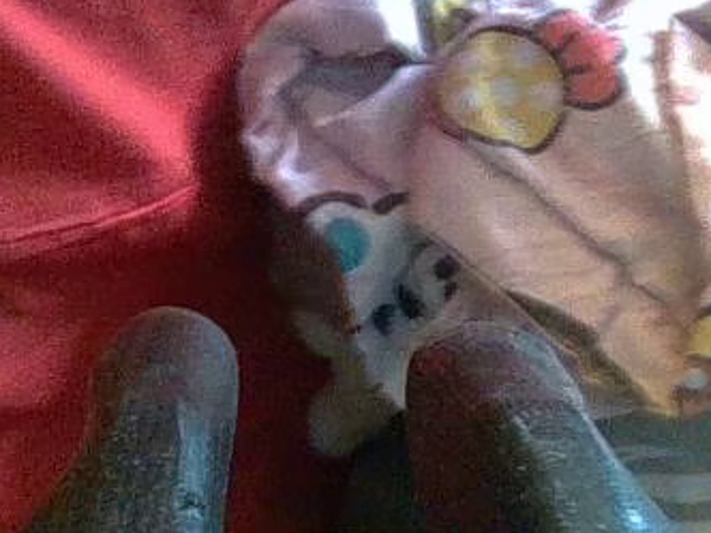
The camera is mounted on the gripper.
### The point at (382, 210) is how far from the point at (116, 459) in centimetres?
36.2

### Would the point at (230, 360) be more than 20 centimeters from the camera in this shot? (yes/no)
No.

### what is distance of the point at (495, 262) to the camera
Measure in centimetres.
40.3

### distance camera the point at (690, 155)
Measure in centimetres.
38.8

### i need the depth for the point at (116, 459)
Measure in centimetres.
6.6

